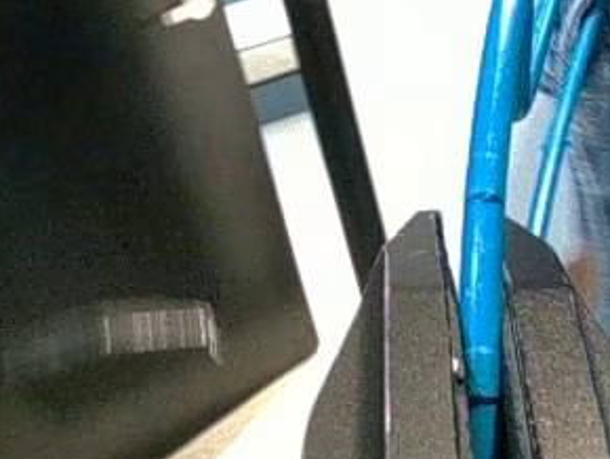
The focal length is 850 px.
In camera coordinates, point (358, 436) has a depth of 7.5 centimeters.
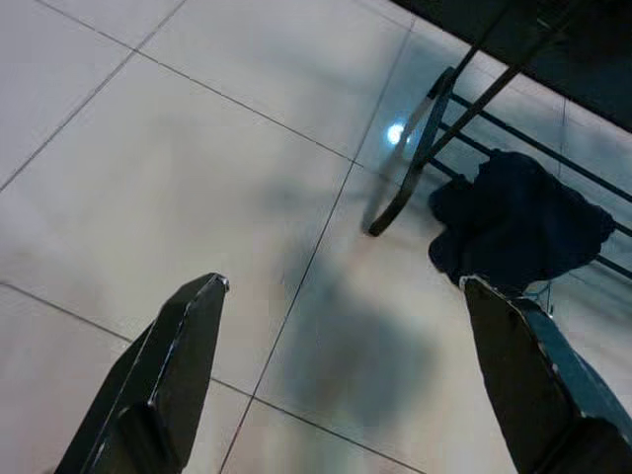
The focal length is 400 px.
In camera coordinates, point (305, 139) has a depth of 85.1 centimeters.
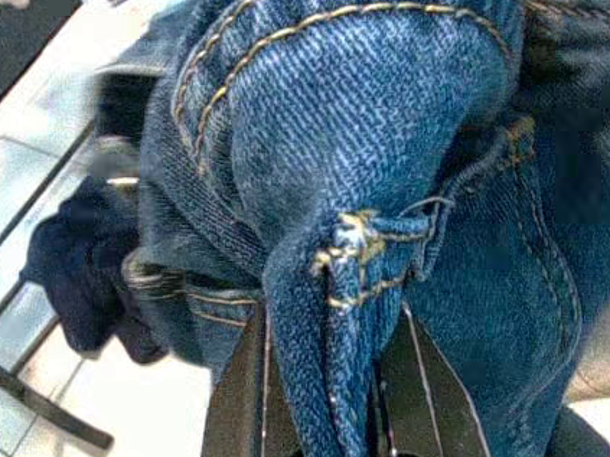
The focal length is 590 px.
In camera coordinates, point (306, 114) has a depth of 7.6 centimeters.
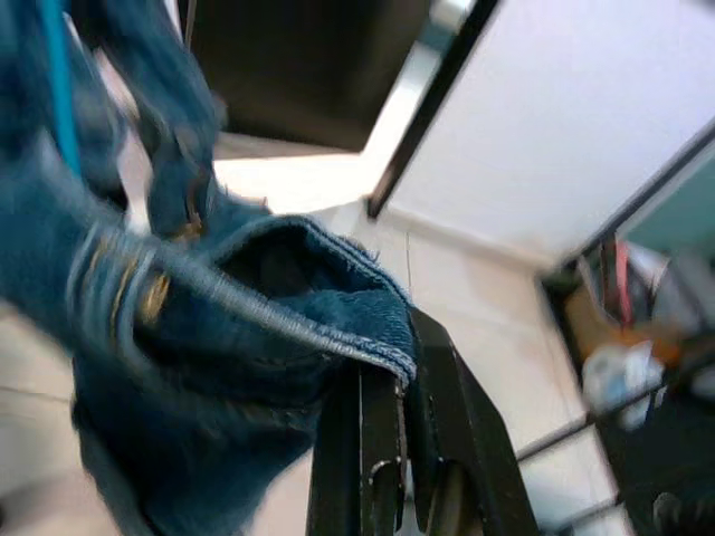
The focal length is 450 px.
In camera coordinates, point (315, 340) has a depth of 7.9 centimeters.
